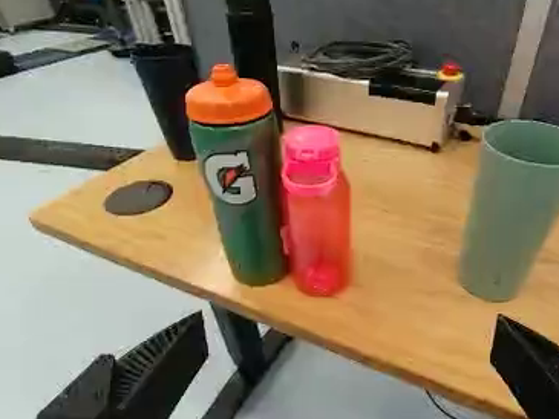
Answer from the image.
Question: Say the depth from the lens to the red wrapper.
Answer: Not in the image.

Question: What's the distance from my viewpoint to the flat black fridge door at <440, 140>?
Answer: Not visible.

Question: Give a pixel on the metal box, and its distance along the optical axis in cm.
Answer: <368, 104>, 62.5 cm

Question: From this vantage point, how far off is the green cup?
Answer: About 26.7 cm.

